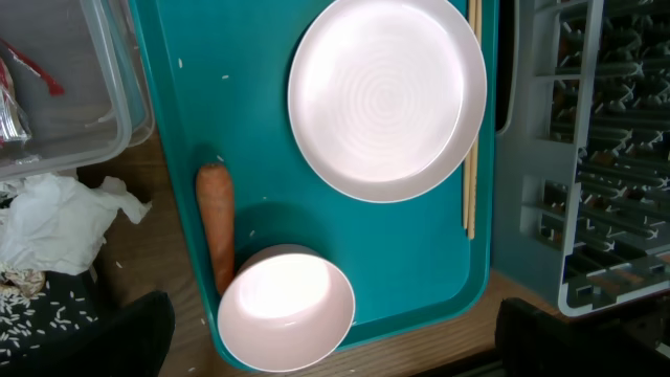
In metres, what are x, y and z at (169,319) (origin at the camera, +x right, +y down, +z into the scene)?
(-0.047, 0.037, 0.095)

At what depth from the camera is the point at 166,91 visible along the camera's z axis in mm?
265

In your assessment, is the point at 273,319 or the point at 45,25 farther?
the point at 273,319

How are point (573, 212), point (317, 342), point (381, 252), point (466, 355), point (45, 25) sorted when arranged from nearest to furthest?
point (45, 25) < point (573, 212) < point (317, 342) < point (381, 252) < point (466, 355)

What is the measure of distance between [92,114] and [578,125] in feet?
1.227

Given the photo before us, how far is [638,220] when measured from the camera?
0.397 metres

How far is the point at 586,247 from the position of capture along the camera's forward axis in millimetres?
409

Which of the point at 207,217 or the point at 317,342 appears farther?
the point at 317,342

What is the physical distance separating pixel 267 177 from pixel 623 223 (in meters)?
0.403

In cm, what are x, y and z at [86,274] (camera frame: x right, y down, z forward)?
(-21.2, 7.3, 28.7)

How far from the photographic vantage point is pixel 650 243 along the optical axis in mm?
392

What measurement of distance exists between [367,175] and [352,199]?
0.028m

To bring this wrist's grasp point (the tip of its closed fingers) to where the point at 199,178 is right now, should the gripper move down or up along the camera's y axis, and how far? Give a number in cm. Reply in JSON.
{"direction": "up", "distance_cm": 4.2}

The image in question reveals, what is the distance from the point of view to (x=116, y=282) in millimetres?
304

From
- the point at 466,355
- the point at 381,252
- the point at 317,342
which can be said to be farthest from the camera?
the point at 466,355

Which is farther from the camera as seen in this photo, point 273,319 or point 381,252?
point 381,252

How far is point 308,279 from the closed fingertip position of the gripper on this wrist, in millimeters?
244

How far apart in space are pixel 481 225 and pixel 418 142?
123mm

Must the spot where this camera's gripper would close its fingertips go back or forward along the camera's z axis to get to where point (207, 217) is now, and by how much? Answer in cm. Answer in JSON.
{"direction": "forward", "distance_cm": 18.6}

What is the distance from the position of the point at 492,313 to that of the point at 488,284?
0.153 feet

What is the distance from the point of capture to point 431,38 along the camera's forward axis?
308 mm

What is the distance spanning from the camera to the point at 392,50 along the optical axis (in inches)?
11.88

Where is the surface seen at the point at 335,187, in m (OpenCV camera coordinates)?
(0.000, -0.001, 0.312)

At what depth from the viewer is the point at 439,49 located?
31.2cm

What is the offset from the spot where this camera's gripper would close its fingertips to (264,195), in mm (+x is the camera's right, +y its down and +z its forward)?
(-64, -28, 215)

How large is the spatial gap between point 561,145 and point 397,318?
0.242m

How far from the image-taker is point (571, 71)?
26.1 centimetres
